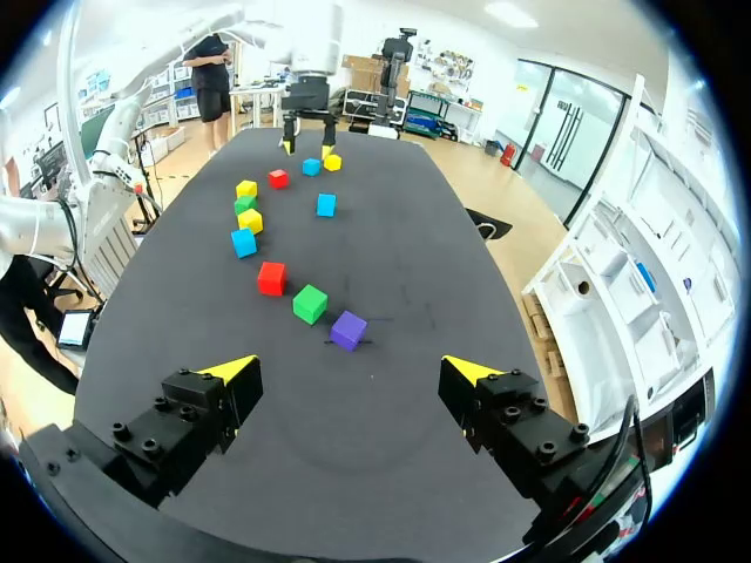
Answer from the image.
- Is the breadth of the purple cube at pixel (x=347, y=331) smaller than 2 centimetres? Write 1 for yes and 0 for no.
- 0
- Estimate the true distance between the purple cube at pixel (x=347, y=331) and the yellow cube at pixel (x=249, y=219). A rough figure will do.
- 24 centimetres.
- nearer the camera? the yellow cube at pixel (x=249, y=219) or the red cube at pixel (x=272, y=276)
- The red cube.
- The red cube at pixel (x=272, y=276) is how far from the green cube at pixel (x=309, y=304)? A rough figure will do.
- 6 centimetres.
